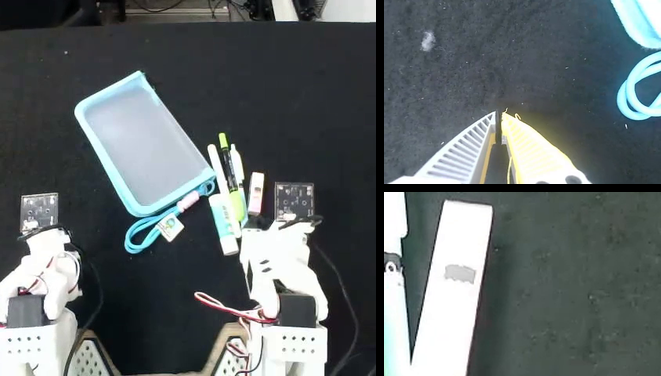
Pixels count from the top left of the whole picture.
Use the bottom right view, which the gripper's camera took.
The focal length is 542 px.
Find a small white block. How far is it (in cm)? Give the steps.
Position in the image: (454, 294)
Opposite edges: (425, 292), (477, 301)
Apparent size = √((477 - 425)² + (301 - 292)²) = 53 px
Real size ≈ 1.6 cm
Depth = focal length × real size / apparent size = 542 × 1.6 / 53 = 16.4 cm
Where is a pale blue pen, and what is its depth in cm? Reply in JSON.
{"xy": [384, 235], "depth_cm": 17.6}
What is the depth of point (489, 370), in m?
0.17
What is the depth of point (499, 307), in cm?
17.7
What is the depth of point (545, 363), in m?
0.17
